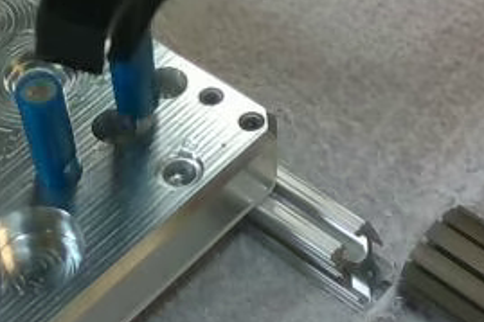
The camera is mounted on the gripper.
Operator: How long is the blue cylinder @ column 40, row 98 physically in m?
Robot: I make the blue cylinder @ column 40, row 98 about 0.047 m.
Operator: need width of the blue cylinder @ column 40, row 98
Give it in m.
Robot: 0.017 m wide.
